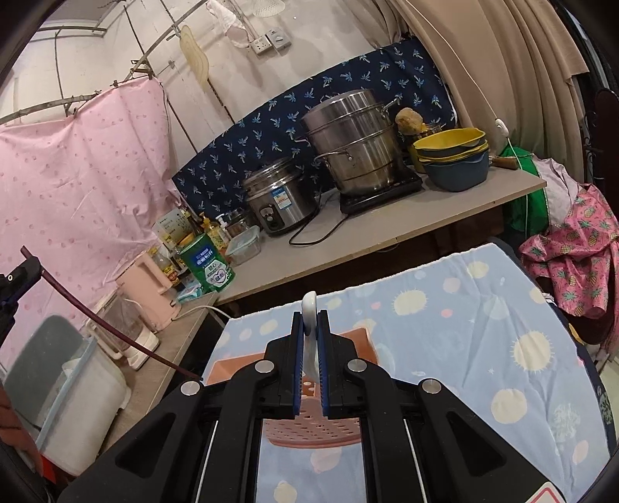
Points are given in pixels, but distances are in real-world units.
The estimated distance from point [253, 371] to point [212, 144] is 1.227 metres.
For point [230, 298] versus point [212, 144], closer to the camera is point [230, 298].
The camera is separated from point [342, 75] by 0.796 metres.
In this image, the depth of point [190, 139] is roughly 1.114 metres.
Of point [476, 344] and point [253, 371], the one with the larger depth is point [476, 344].
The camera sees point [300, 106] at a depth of 0.894 metres.
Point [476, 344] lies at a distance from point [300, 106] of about 1.046 metres.
